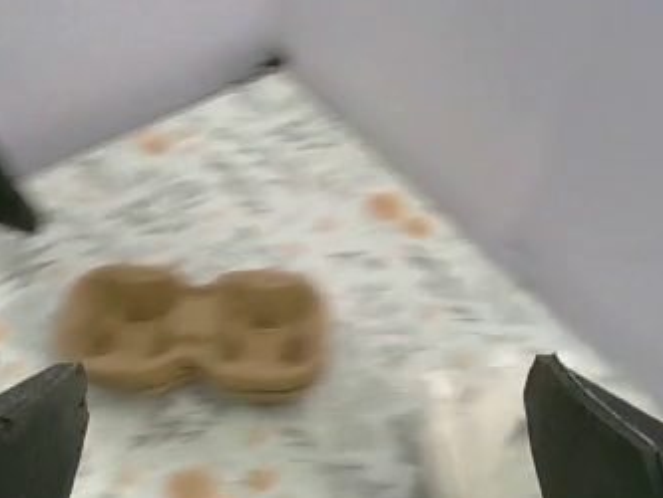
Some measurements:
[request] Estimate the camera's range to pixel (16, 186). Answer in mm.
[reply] 362 millimeters
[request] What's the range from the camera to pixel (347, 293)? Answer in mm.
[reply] 740 millimeters
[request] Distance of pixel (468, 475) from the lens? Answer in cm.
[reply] 48.0 centimeters
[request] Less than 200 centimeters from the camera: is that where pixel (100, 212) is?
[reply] yes
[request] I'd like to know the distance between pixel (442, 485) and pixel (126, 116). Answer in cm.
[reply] 59.1 centimeters
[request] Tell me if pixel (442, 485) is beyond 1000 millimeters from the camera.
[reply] no
